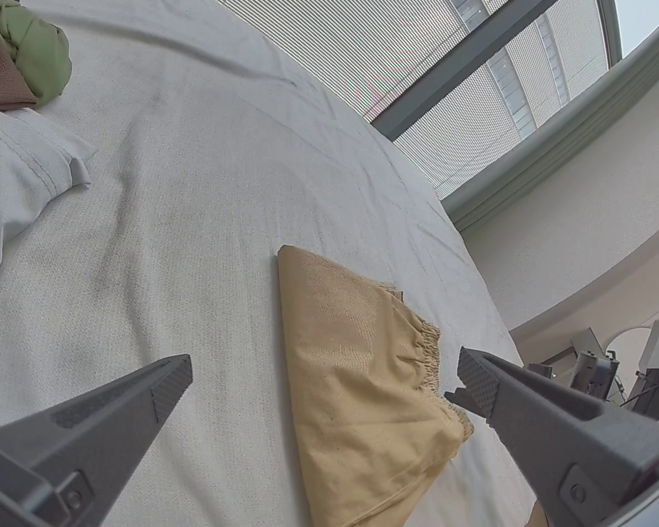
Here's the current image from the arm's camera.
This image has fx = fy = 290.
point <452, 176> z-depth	1.68 m
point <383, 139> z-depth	1.21 m
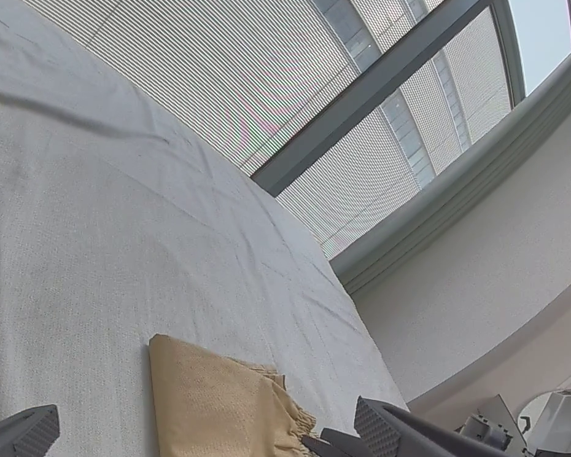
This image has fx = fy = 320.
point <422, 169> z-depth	1.87 m
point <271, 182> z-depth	1.50 m
